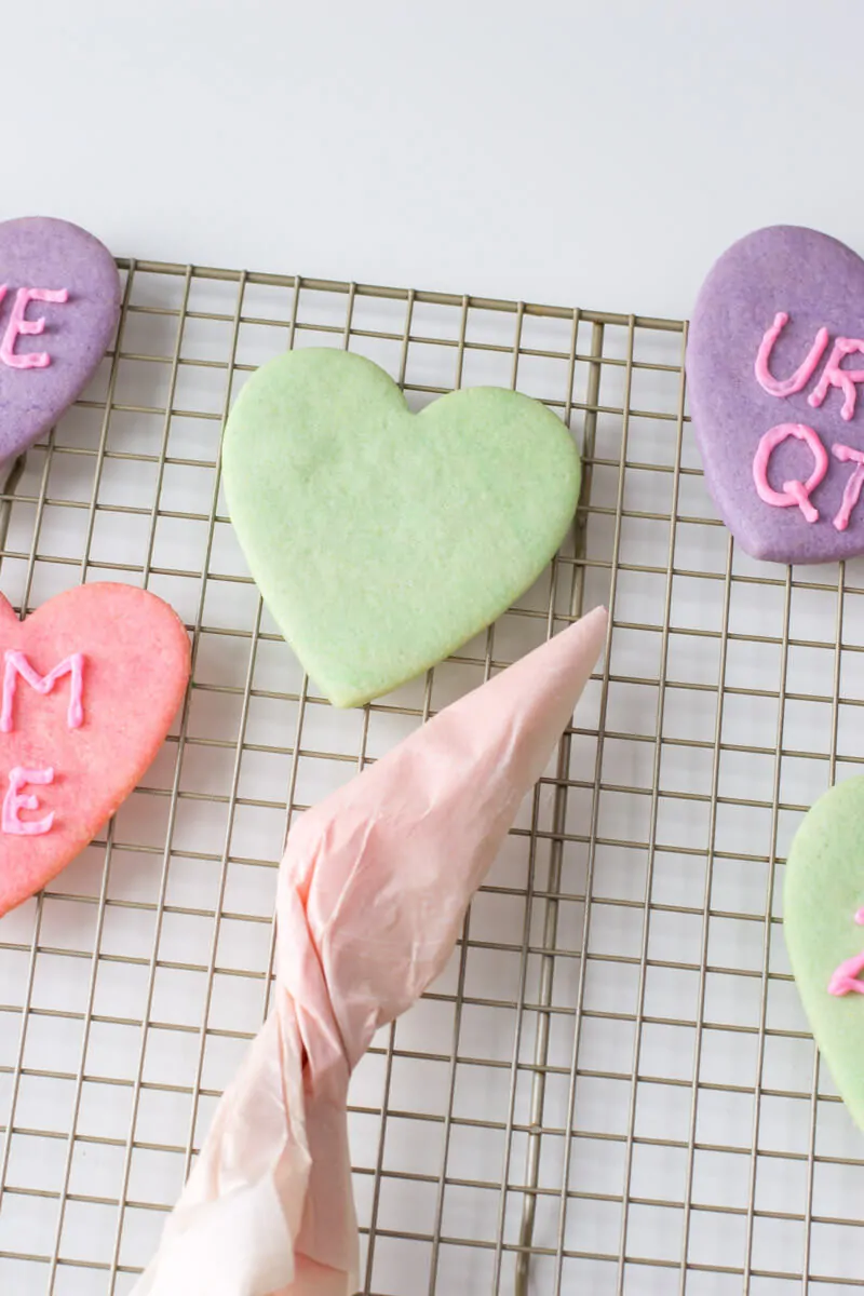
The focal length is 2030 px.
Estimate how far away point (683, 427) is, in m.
0.484
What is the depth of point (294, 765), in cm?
46.1
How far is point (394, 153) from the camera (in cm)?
50.3
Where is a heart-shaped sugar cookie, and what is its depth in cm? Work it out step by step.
Position in the image: (389, 512)
Opposite edges: (226, 488), (563, 536)
Size in pixels = √((563 - 226)² + (536 - 488)²) = 340 px
Real size ≈ 7.8 cm
Distance from the camera = focal length · real size / size in pixels = 2030 · 7.8 / 340 = 46.6 cm
